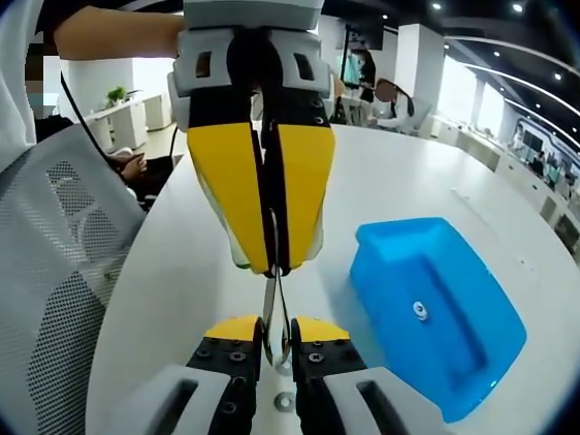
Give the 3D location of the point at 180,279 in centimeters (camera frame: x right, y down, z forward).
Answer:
(-10.2, 5.8, 17.9)

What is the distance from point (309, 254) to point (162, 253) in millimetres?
195

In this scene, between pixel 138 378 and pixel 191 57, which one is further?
pixel 138 378

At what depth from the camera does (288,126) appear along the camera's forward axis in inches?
2.87

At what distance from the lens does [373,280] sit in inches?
6.16

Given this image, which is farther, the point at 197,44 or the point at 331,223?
the point at 331,223

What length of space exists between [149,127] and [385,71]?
454.9cm

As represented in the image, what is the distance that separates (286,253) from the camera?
0.216 ft

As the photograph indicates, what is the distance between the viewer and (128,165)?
2.192 feet

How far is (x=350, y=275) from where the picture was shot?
0.197m

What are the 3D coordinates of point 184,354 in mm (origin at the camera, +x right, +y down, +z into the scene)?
(-76, 101, 123)

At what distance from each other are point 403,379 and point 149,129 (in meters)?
4.379

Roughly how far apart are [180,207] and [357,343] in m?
0.263

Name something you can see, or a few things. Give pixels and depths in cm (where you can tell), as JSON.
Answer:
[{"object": "tweezers", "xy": [275, 322]}, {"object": "table", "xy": [179, 276], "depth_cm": 18.1}]

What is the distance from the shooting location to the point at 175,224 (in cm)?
23.9

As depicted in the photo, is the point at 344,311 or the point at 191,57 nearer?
the point at 191,57

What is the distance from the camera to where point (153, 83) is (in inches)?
119.48

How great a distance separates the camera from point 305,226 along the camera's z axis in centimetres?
6.7
